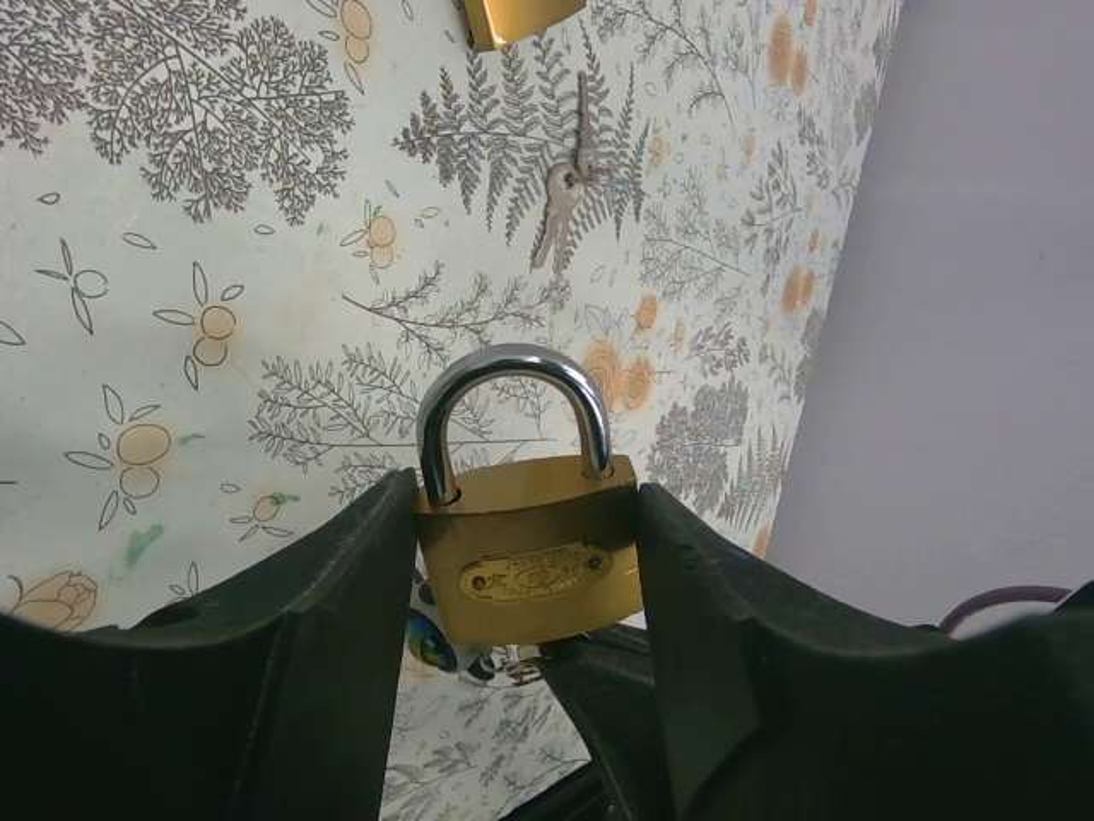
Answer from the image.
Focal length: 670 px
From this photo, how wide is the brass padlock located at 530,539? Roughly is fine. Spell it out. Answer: Forty-six millimetres
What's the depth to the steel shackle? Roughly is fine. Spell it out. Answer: One hundred twenty-four millimetres
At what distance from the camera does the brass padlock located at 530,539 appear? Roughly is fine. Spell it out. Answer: One hundred thirty-nine millimetres
